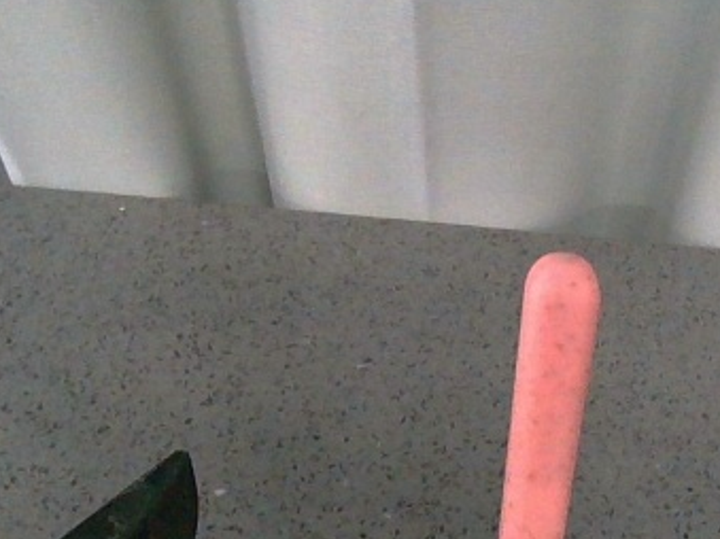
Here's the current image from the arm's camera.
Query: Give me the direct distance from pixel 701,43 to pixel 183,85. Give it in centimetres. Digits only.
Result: 22.2
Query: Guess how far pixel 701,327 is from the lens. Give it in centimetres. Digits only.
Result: 33.3
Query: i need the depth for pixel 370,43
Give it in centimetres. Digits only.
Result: 31.3
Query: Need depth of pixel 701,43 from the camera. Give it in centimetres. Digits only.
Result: 32.7
